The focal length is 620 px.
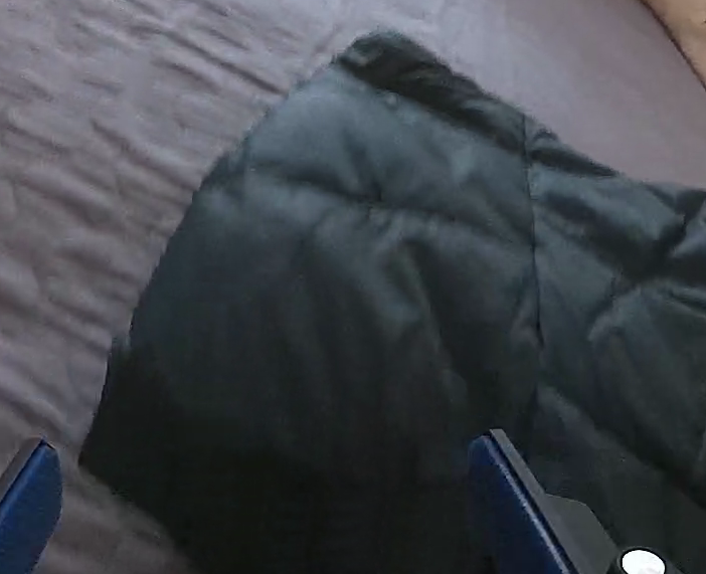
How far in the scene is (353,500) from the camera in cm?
16.5

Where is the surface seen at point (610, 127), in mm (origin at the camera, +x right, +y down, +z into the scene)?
(299, -179, 642)

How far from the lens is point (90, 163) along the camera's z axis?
0.29 meters

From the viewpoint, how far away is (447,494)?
0.551 feet

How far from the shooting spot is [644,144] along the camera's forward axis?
2.180ft

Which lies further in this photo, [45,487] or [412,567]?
[412,567]

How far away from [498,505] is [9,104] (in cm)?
31.6

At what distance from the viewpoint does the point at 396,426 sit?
170 mm

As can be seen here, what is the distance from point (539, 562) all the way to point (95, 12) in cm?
43.2

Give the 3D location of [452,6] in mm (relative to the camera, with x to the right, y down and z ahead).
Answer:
(125, -329, 667)

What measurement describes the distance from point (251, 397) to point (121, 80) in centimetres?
25.5

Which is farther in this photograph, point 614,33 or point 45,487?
point 614,33

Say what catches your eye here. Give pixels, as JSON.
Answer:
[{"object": "jacket", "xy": [432, 330]}]

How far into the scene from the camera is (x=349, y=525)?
16.4 centimetres

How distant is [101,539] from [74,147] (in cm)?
20.1

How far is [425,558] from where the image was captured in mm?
164

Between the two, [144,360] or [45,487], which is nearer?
[45,487]

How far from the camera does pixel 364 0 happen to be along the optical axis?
567 millimetres
